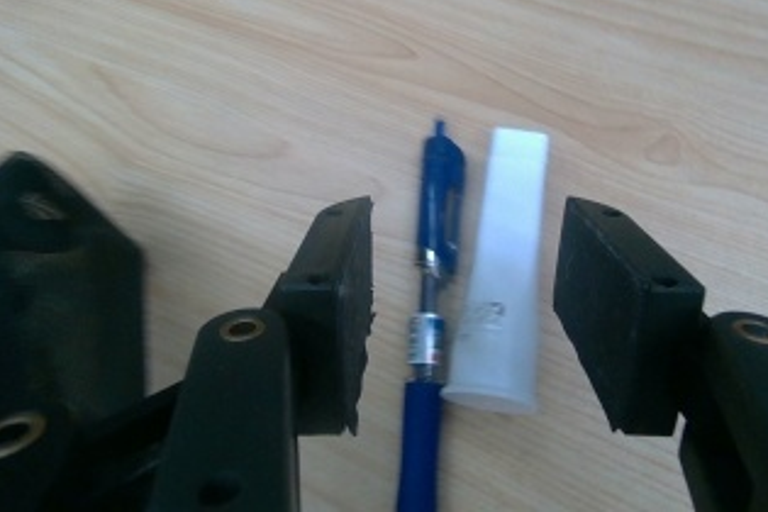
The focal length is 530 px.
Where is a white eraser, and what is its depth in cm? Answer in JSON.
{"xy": [491, 384], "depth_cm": 13.9}
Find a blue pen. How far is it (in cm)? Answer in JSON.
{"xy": [442, 157], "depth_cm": 18.6}
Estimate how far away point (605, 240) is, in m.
0.085
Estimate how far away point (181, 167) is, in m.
0.201
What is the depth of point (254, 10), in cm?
23.4
